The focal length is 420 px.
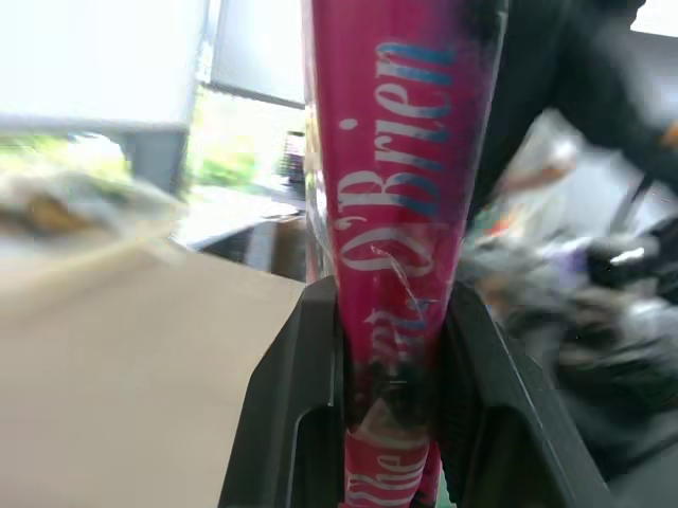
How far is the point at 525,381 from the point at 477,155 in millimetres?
34

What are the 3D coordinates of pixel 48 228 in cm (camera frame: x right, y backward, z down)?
(-32.2, -45.9, -3.2)

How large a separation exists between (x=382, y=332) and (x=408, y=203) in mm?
21

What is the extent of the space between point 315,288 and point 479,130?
40 millimetres

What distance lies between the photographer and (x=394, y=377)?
0.226ft

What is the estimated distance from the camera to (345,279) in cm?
6.5

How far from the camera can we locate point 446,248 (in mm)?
62

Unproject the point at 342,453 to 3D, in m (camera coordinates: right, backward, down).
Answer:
(0.001, -0.063, 0.030)

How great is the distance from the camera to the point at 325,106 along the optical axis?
0.06 meters

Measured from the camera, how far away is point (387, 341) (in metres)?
0.07

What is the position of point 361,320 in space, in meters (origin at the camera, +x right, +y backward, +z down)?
(0.004, -0.066, 0.010)

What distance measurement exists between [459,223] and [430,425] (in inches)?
1.44

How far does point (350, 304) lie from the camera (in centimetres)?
6.6

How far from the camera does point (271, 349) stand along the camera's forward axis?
68 mm

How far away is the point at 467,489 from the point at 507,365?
21 millimetres

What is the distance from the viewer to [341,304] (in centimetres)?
6.8

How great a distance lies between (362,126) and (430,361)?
39 millimetres

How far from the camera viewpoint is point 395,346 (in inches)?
2.64
